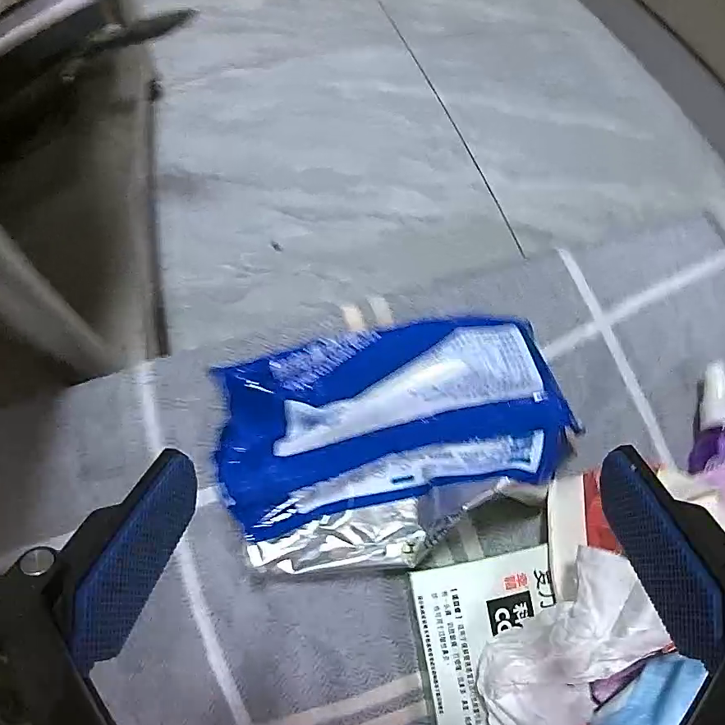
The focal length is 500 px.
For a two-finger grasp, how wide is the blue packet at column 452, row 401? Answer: 76 millimeters.
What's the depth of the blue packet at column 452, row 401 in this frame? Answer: 206 millimeters.
